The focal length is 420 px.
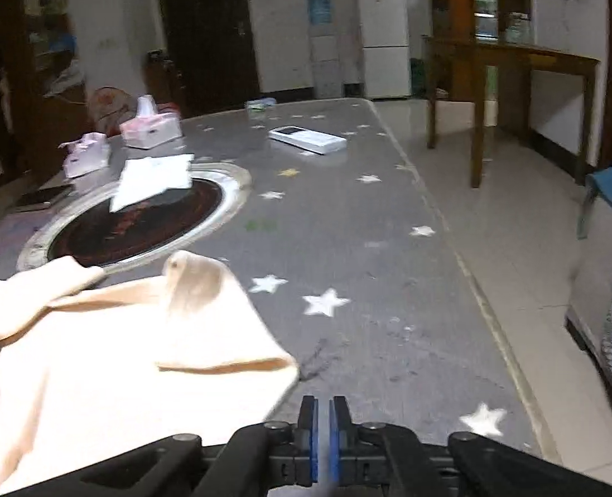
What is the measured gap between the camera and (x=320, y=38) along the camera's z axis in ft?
13.961

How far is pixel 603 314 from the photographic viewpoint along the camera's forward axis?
865 mm

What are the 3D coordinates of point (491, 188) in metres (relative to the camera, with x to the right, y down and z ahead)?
(0.996, -0.350, 2.077)

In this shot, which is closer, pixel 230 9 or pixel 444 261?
pixel 444 261

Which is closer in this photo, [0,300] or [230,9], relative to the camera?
[0,300]

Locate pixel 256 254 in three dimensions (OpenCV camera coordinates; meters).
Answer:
(-0.042, 0.005, 0.354)

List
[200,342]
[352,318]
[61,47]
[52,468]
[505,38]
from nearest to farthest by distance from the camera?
[52,468] → [200,342] → [352,318] → [505,38] → [61,47]

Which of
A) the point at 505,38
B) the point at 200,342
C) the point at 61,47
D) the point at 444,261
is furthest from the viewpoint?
the point at 61,47

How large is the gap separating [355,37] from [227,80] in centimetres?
153.5

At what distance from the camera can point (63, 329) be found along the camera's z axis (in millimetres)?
281

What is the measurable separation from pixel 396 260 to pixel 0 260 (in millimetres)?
499

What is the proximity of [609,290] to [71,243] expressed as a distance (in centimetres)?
112.4

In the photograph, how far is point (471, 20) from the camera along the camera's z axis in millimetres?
3603

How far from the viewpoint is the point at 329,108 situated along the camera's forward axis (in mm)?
867

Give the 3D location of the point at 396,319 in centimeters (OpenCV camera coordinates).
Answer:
(5.9, 4.5, 26.1)

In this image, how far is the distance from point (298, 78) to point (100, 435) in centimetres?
481.2

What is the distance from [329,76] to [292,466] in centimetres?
482.1

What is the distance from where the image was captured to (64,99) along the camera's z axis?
3.335 meters

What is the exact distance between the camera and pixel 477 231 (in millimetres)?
1690

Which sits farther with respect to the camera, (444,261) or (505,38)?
(505,38)

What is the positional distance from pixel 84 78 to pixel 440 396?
452.4cm

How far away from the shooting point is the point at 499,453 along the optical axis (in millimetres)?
72

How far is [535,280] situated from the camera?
53.03 inches
